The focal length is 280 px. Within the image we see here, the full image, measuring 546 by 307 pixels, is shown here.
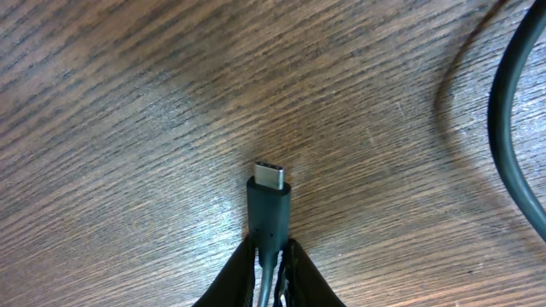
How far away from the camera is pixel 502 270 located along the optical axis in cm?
9.3

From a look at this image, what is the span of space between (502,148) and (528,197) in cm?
1.4

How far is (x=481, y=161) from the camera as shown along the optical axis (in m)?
0.073

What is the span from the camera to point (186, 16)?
0.060 meters

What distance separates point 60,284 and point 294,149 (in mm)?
113

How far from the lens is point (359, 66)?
63 millimetres

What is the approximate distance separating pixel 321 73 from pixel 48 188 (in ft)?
0.294

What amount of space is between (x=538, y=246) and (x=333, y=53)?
90 millimetres

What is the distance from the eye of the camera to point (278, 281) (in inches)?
3.83

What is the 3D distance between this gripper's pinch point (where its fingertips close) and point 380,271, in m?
0.039

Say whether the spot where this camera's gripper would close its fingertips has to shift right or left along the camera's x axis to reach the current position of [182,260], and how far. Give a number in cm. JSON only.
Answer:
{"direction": "left", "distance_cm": 3.1}

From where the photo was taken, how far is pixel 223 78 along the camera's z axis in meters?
0.066

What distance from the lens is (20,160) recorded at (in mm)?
81

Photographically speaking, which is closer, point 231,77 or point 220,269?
point 231,77

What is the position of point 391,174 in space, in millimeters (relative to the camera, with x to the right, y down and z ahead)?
(33, 6, 76)

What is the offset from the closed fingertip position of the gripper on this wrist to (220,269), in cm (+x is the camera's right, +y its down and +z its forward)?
(-1.8, 0.8, 0.6)

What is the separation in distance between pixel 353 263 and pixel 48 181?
0.102 meters

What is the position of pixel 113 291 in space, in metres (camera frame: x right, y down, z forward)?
(-0.064, 0.056, 0.111)

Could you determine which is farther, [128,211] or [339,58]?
[128,211]

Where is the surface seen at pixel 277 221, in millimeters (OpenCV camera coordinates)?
(2, 21, 84)

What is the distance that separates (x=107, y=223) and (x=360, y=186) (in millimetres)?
82

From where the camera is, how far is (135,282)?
4.23 inches

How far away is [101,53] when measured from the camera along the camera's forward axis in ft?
0.212

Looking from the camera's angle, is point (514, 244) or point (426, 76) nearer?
point (426, 76)
